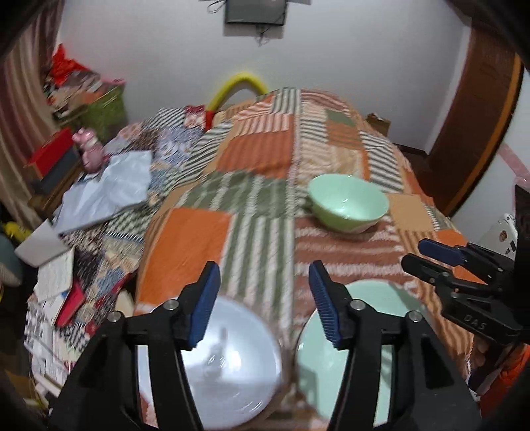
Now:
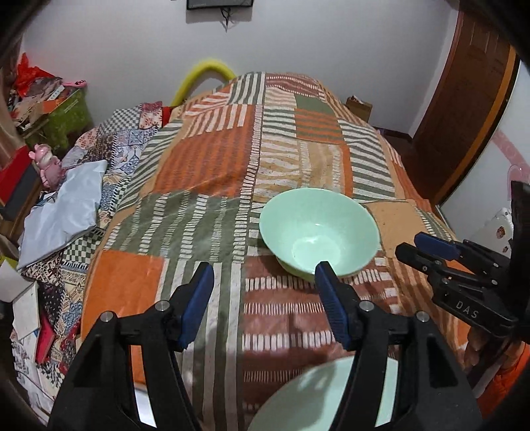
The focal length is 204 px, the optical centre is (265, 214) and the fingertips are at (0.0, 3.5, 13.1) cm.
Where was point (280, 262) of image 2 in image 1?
[321, 218]
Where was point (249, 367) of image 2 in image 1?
[301, 288]
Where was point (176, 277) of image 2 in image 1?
[242, 226]
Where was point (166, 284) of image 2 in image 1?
[234, 231]
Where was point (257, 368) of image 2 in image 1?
[307, 288]
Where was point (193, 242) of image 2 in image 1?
[255, 205]
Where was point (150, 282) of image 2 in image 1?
[220, 231]
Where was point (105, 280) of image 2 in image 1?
[177, 230]
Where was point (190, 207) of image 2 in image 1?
[249, 182]
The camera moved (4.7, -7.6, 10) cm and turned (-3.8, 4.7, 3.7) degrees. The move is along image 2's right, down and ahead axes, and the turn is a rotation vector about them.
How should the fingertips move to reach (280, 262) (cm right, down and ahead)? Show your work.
In image 1: (321, 218)
Lens distortion: small
With the camera's turn undone = (321, 218) rotated by (3.8, -4.7, -3.7) degrees = (303, 201)
Disparity in y = 201 - 262 = -61 px
Pixels from centre = 201 - 214 = -13 px
Depth = (focal length * move down - pixels from centre * move ahead) / disparity = (204 * (-7.6) - (-13) * 10) / (-61) = (-1550.4 - (-130)) / (-61) = -1420.4 / (-61) = 23.3 cm
Right of the camera = (x - centre x) * depth / focal length = (280 - 265) * 23.3 / 204 = 1.7 cm
Down from the camera = (y - centre y) * depth / focal length = (262 - 214) * 23.3 / 204 = 5.5 cm
From the fingertips = (right, down, depth) - fingertips = (1.7, 5.5, 23.3) - (0.0, 3.5, 13.1) = (1.7, 2.0, 10.2) cm
Would closing now pinch that exact spot? no
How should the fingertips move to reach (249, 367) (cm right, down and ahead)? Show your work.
In image 1: (301, 288)
Lens distortion: too large to triangulate
Depth: about 15.9 cm
Right of the camera: about -1.6 cm
Down from the camera: about 15.2 cm
From the fingertips = (right, down, depth) - fingertips = (-1.6, 15.2, 15.9) - (0.0, 3.5, 13.1) = (-1.6, 11.7, 2.8) cm
Would closing now pinch that exact spot? no
